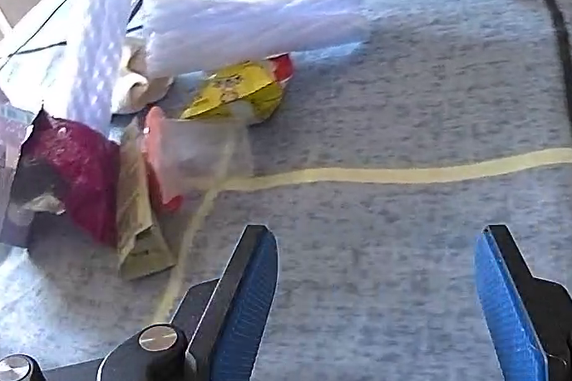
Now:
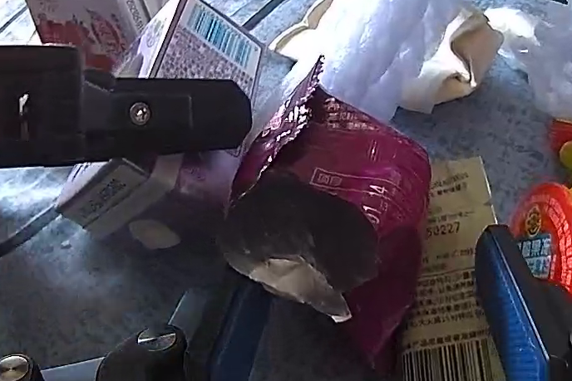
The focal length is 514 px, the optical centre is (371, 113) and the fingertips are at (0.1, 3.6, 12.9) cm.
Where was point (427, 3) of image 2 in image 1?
[98, 54]
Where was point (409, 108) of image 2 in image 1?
[120, 112]
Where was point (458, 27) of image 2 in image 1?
[127, 57]
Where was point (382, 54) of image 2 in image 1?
[84, 90]
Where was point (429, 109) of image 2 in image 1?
[133, 106]
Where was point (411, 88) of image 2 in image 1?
[116, 100]
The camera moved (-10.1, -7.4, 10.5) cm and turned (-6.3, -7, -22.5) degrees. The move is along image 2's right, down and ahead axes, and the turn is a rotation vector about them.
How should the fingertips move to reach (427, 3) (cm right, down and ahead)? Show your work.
Same point in image 1: (98, 54)
Lens distortion: too large to triangulate
Depth: about 14.2 cm
Right of the camera = (x - centre x) * depth / focal length = (427 - 371) * 14.2 / 514 = 1.5 cm
Down from the camera = (y - centre y) * depth / focal length = (3 - 113) * 14.2 / 514 = -3.0 cm
From the fingertips = (right, down, depth) - fingertips = (1.5, -3.0, 14.2) - (0.1, 3.6, 12.9) = (1.4, -6.6, 1.3) cm
If I closed now, would that point be between the fingertips? no
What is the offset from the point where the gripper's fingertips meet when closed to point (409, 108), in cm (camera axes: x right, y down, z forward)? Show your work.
Same point in image 1: (120, 112)
Lens distortion: too large to triangulate
Depth: about 17.0 cm
Right of the camera = (x - centre x) * depth / focal length = (409 - 371) * 17.0 / 514 = 1.3 cm
Down from the camera = (y - centre y) * depth / focal length = (108 - 113) * 17.0 / 514 = -0.2 cm
From the fingertips = (right, down, depth) - fingertips = (1.3, -0.2, 17.0) - (0.1, 3.6, 12.9) = (1.2, -3.8, 4.1) cm
If I closed now, would that point be between the fingertips? no
